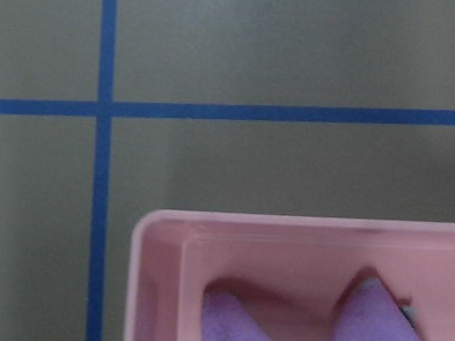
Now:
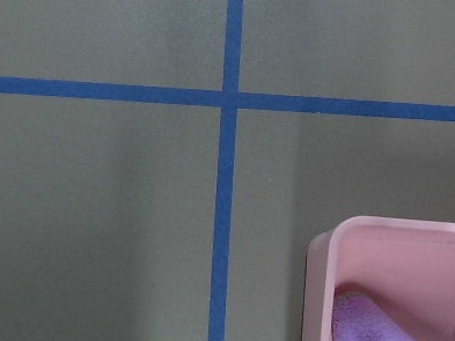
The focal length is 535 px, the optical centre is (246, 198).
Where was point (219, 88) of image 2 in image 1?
[95, 99]
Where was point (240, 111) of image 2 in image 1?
[114, 120]
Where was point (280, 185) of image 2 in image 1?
[154, 188]
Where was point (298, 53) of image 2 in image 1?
[168, 62]
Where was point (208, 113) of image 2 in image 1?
[85, 123]
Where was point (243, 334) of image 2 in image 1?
[120, 332]
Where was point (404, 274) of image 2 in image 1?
[273, 271]
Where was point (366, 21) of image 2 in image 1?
[234, 28]
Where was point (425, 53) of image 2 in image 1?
[293, 56]
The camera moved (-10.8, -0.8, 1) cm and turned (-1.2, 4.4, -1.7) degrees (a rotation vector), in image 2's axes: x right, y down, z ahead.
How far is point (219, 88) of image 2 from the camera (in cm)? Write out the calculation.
Same point in image 1: (95, 99)
Lens distortion: small
Without the rotation = (95, 99) rotated by (1.2, -4.4, 1.7) degrees = (52, 80)
Disparity in x = 52 - 219 = -167 px
Pixels from centre = 52 - 246 = -194 px
Depth = (focal length * move right - pixels from centre * move ahead) / disparity = (535 * (-10.8) - (-194) * 1) / (-167) = (-5778 - (-194)) / (-167) = -5584 / (-167) = 33.4 cm
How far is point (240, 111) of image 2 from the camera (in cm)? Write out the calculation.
Same point in image 1: (114, 120)
Lens distortion: small
Without the rotation = (114, 120) rotated by (1.2, -4.4, 1.7) degrees = (72, 102)
Disparity in x = 72 - 240 = -168 px
Pixels from centre = 72 - 246 = -174 px
Depth = (focal length * move right - pixels from centre * move ahead) / disparity = (535 * (-10.8) - (-174) * 1) / (-168) = (-5778 - (-174)) / (-168) = -5604 / (-168) = 33.4 cm
